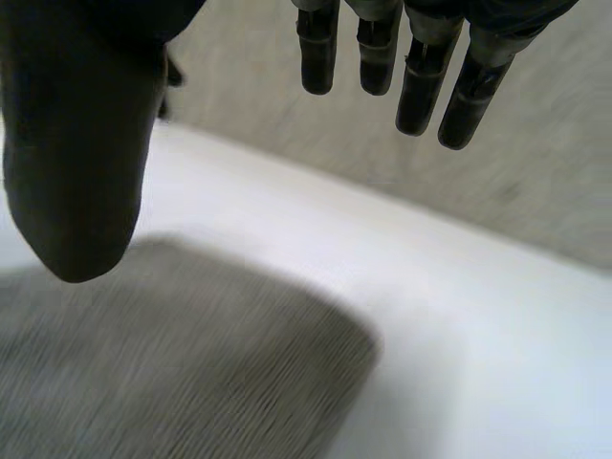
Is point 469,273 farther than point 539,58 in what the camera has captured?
No

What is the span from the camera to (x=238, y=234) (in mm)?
403

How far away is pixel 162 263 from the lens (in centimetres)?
30.9

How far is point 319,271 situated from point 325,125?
0.421 m

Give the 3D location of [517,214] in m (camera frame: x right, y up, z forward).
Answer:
(0.330, 0.018, 0.575)

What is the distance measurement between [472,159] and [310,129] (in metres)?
0.304

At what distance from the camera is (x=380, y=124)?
25.87 inches

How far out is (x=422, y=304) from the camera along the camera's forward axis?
0.343 metres

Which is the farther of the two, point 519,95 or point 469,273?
point 519,95

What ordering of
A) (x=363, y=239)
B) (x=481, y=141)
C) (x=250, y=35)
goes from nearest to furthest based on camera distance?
(x=363, y=239)
(x=481, y=141)
(x=250, y=35)

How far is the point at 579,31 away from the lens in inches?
18.88

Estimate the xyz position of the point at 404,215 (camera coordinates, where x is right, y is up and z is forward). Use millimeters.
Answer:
(149, 16, 551)

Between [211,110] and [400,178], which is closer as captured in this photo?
[400,178]

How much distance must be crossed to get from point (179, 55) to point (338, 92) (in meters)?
0.431

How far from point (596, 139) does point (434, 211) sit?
0.751ft

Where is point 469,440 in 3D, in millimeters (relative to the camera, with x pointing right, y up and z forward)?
(100, -127, 222)

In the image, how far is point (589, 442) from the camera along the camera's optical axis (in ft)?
0.770

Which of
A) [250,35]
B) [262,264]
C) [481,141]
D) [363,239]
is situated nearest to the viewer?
[262,264]

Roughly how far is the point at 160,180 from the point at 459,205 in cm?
46.4

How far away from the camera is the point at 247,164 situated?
2.113ft

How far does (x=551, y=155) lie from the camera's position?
53.1cm

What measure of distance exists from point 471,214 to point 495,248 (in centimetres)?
12.2

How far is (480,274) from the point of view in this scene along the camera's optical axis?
421 millimetres
